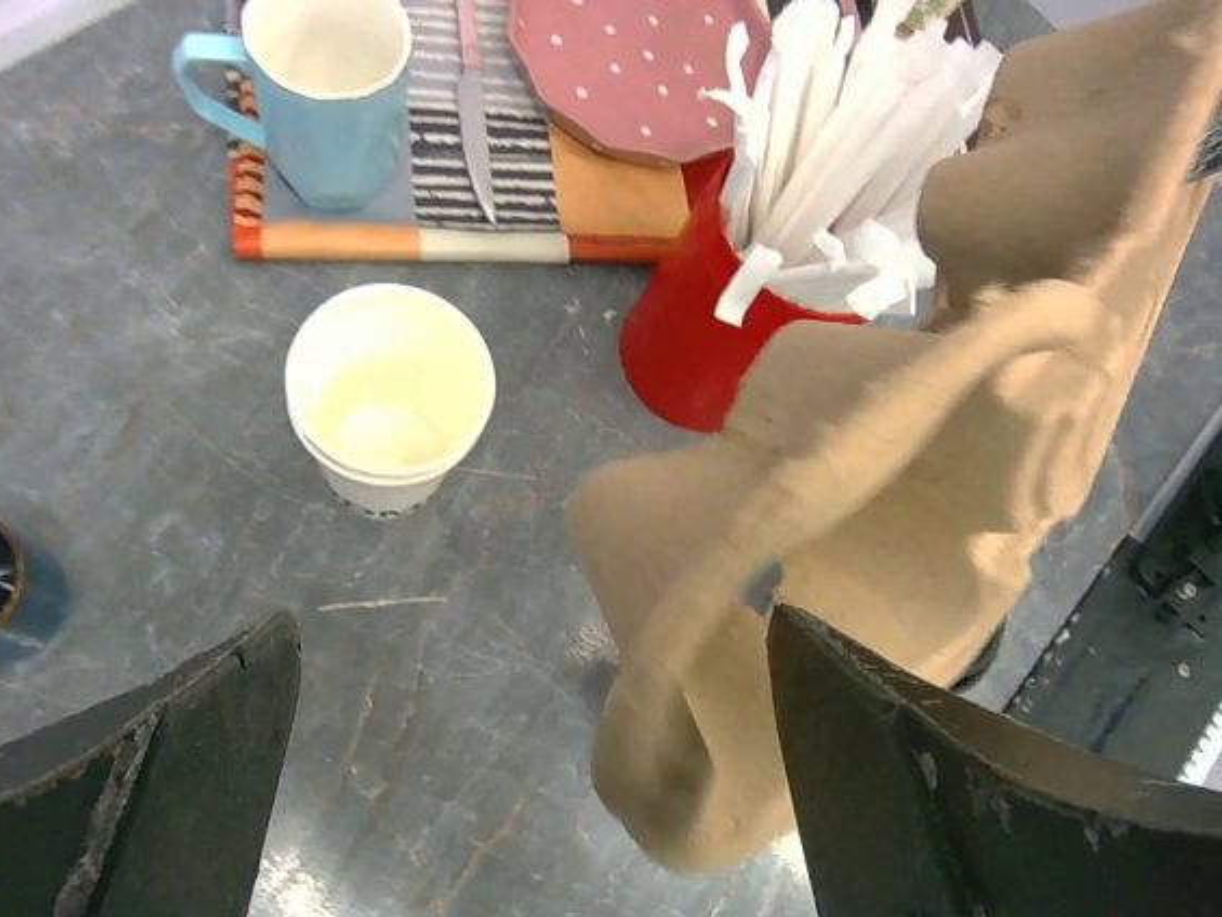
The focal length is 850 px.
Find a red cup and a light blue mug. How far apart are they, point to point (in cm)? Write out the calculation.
Red cup: at (686, 362), depth ≈ 47.1 cm
Light blue mug: at (325, 63), depth ≈ 44.7 cm
Difference in the image plane ≈ 24.9 cm
Depth difference = 47.1 - 44.7 = 2.4 cm
Distance = √(difference in the image plane² + depth difference²) = √(24.9² + 2.4²) = 25.0 cm
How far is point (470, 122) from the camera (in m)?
0.55
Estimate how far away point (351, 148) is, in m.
0.45
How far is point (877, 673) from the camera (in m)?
0.11
